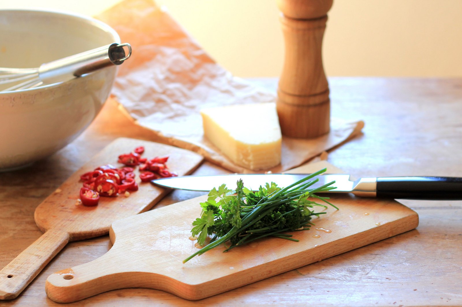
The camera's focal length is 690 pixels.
distance camera to the fresh parsley @ [257, 212]	0.645 m
the wedge of parmesan cheese @ [246, 133] - width	0.077 m
larger_object the fresh parsley @ [257, 212] vs the cutting board handle @ [96, 278]	the fresh parsley
the whisk handle @ [83, 63] grasp width	0.022 m
